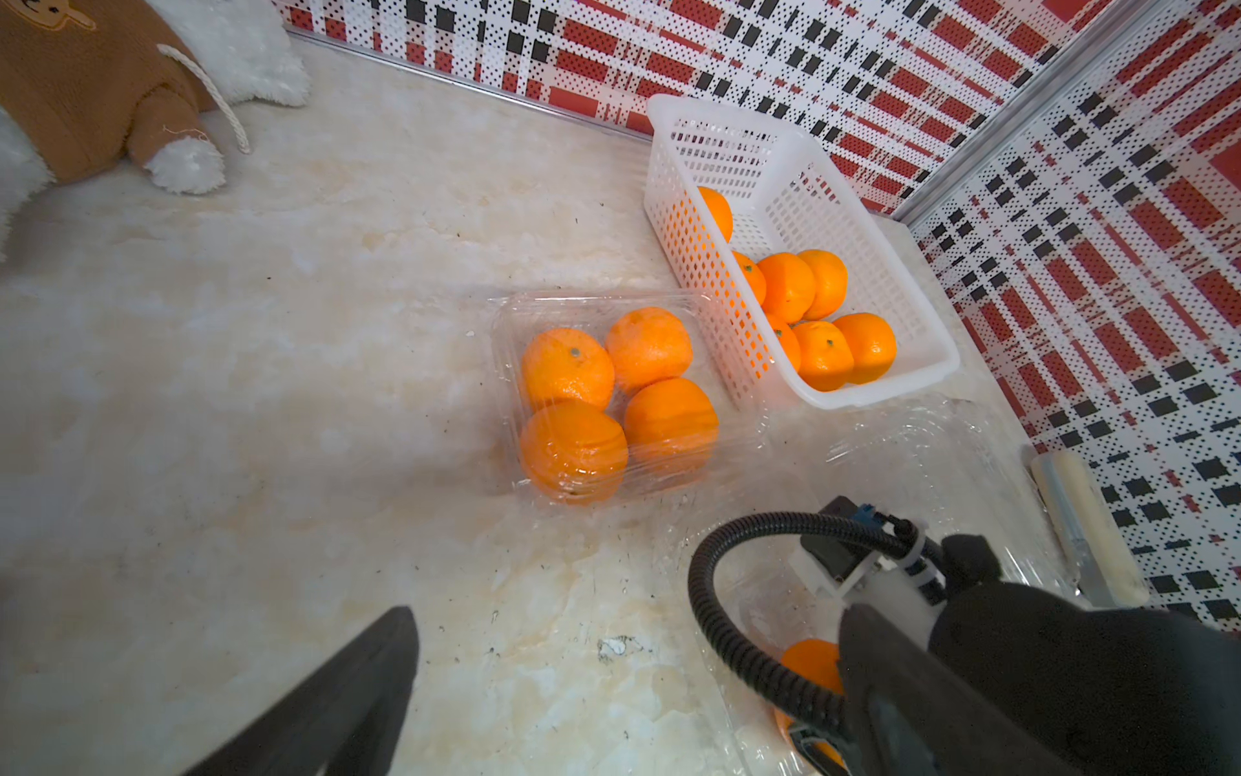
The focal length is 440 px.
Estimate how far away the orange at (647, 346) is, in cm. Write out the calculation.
True size ≈ 5.5 cm
Opposite edges: (634, 311), (660, 379)
Size in the image = √((660 - 634)² + (379 - 311)²) = 73 px
Depth = focal length × true size / size in the image = 440 × 5.5 / 73 = 33.2 cm
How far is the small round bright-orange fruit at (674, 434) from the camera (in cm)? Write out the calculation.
True size ≈ 6.9 cm
Opposite edges: (657, 382), (686, 471)
Size in the image = √((686 - 657)² + (471 - 382)²) = 94 px
Depth = focal length × true size / size in the image = 440 × 6.9 / 94 = 32.3 cm
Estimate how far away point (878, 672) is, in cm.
8.2
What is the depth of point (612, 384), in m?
0.336
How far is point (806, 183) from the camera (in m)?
0.566
